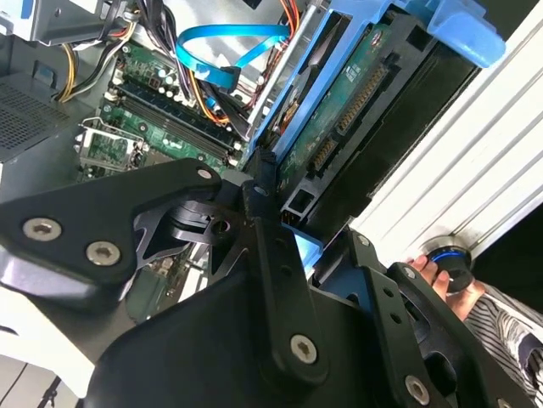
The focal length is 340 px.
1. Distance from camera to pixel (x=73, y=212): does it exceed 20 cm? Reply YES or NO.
NO
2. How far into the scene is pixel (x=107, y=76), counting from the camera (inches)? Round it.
14 in
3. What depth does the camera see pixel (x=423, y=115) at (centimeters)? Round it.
10 cm
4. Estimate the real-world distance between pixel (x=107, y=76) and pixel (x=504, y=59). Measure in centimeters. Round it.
43 cm
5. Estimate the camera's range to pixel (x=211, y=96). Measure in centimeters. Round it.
32 cm
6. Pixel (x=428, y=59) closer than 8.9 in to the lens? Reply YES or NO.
YES
